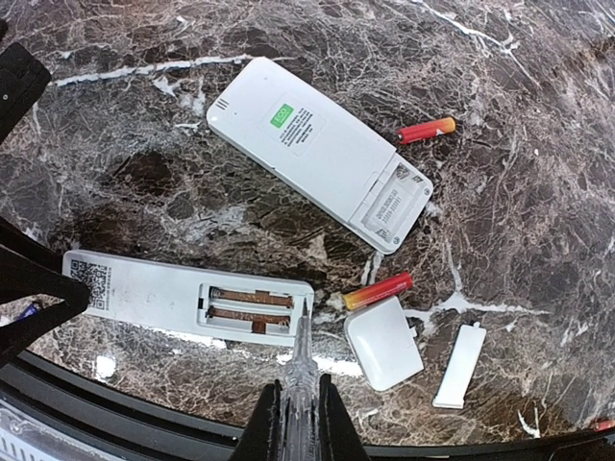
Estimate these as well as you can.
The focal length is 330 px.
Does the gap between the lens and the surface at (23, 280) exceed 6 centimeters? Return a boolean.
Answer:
true
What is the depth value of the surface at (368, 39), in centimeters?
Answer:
20.2 centimeters
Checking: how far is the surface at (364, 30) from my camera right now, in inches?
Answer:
8.0 inches
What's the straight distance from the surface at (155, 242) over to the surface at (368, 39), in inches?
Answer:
7.8 inches
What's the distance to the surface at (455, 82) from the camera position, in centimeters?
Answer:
20.8 centimeters
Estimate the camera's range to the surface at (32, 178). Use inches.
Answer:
6.9 inches
